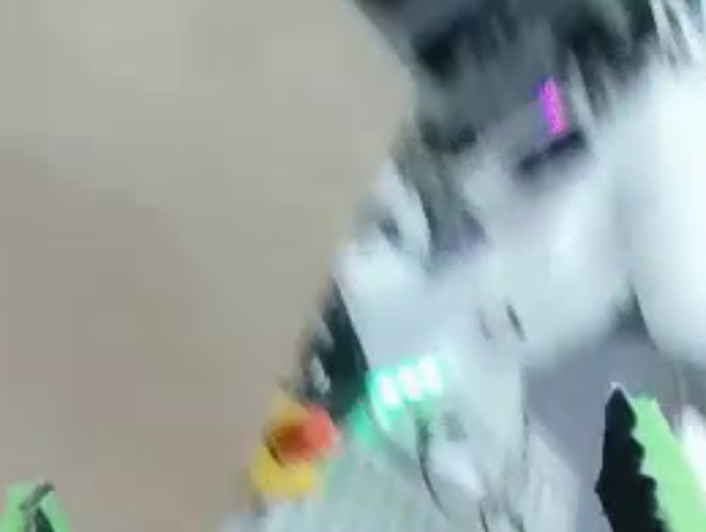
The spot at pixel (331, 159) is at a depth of 32.6 inches.
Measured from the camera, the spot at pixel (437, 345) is 35.5 inches away.
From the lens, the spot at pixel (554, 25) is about 97.4 inches away.
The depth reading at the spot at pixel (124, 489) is 21.2 inches.
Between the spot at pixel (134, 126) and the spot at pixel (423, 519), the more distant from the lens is the spot at pixel (423, 519).
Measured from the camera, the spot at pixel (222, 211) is 27.4 inches away.
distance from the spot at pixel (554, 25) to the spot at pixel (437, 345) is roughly 69.8 inches
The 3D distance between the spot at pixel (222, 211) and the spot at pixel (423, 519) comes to 16.1 inches.
